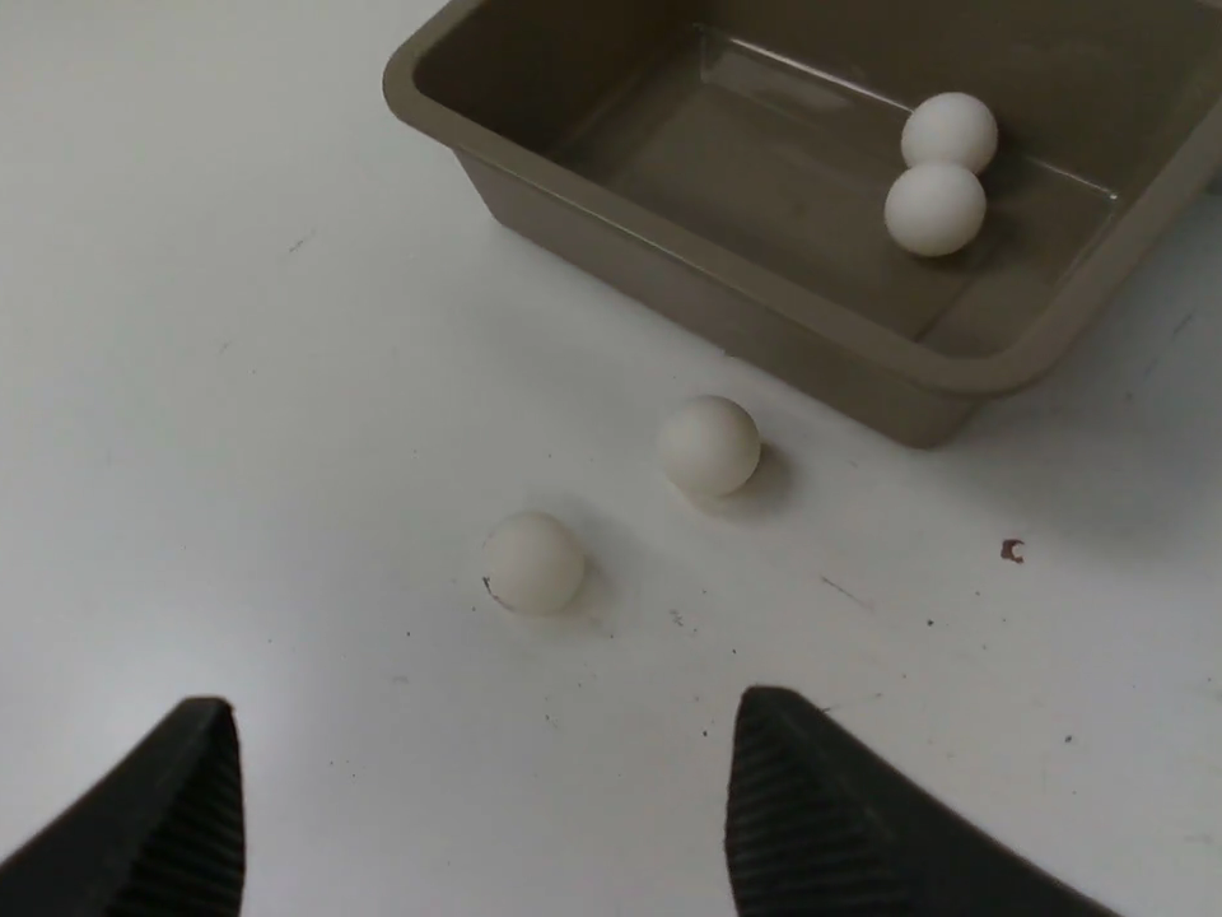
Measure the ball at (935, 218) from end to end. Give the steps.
Real span ≈ 3.9 cm
Edges: (935, 163), (935, 256)
Apparent span = 256 - 163 = 93 px
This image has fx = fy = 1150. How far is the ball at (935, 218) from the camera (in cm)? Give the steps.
Distance from the camera = focal length · real span / apparent span = 1150 · 3.9 / 93 = 48.2 cm
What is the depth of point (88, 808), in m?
0.09
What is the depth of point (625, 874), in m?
0.41
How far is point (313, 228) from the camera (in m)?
0.61
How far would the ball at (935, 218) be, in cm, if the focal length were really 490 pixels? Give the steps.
Distance from the camera = focal length · real span / apparent span = 490 · 3.9 / 93 = 20.5 cm
